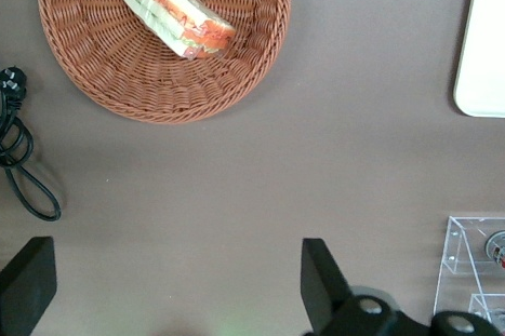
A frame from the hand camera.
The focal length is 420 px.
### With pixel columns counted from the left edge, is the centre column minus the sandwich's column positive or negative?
positive

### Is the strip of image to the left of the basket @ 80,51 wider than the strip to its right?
no

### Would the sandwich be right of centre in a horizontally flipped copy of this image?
yes

